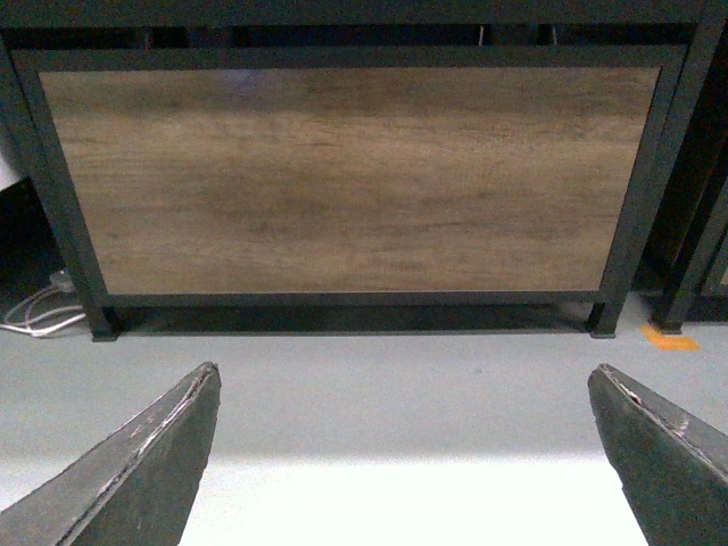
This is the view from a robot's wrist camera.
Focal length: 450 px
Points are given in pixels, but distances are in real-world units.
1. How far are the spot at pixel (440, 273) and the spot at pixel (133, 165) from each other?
about 56.2 cm
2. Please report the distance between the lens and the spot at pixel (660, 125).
about 71.1 cm
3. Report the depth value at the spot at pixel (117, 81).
about 67.5 cm
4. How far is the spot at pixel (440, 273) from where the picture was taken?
about 84.9 cm
